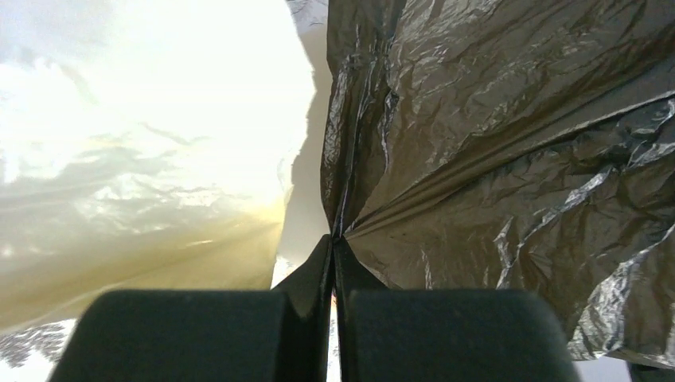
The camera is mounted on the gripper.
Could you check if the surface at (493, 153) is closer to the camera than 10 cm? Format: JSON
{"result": false}

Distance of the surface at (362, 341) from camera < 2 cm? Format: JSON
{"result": false}

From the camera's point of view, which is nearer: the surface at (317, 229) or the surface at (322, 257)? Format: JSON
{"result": "surface at (322, 257)"}

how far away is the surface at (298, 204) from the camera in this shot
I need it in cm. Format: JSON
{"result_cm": 30.3}

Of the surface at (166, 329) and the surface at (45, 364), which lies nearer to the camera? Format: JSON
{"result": "surface at (166, 329)"}

